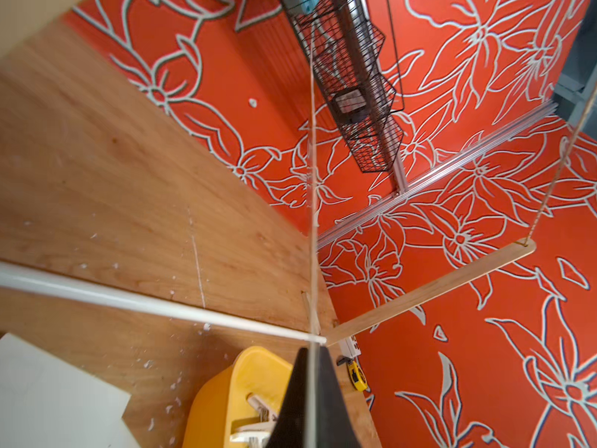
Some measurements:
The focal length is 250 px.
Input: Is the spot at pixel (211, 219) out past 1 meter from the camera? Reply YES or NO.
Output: NO.
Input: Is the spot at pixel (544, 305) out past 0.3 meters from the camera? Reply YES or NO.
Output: YES.
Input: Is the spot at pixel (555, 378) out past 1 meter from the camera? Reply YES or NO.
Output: NO.
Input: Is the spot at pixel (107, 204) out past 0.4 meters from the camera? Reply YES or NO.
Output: NO.
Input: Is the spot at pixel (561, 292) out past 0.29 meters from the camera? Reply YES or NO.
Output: YES.
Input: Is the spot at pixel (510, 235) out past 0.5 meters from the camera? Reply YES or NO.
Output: YES.
